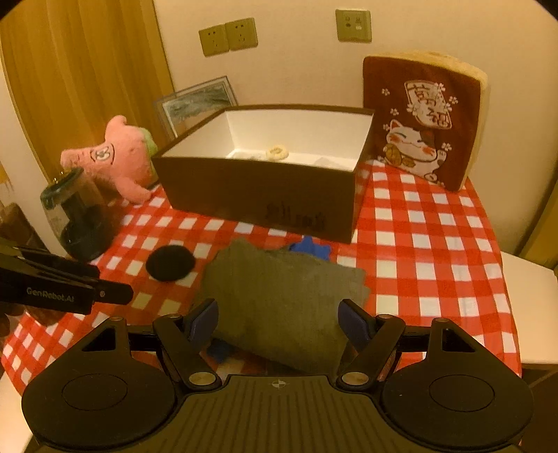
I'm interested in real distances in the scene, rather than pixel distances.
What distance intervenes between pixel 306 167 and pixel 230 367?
0.784ft

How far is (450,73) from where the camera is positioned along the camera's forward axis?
0.901ft

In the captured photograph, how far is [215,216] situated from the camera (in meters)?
0.437

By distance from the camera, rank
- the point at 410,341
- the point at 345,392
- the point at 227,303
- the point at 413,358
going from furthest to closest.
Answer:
the point at 227,303 > the point at 413,358 > the point at 410,341 > the point at 345,392

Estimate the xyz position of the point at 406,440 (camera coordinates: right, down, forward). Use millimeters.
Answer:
(25, 38, 35)

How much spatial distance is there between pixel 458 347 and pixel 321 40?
2.279ft

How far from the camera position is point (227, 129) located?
57.1 centimetres

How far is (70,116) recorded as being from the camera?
1.258 feet

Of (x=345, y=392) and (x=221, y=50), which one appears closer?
(x=345, y=392)

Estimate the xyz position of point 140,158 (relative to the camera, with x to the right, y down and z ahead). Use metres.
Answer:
(-0.290, -0.175, 0.477)

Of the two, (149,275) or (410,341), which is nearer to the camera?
(410,341)

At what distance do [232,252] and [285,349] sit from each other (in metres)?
0.144

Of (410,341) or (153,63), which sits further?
(153,63)

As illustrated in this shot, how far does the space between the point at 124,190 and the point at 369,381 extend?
0.563 m

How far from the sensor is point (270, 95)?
0.653m

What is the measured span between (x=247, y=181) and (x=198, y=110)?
16.16 inches

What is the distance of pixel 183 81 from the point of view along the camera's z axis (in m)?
0.671

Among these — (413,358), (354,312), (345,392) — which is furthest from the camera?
(413,358)

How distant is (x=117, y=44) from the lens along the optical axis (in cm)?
42.7

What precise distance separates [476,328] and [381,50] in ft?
2.046

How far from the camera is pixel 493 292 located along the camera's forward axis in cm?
24.9

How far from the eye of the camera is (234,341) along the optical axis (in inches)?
9.52

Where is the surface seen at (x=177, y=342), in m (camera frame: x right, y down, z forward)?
(-0.032, 0.032, 0.074)
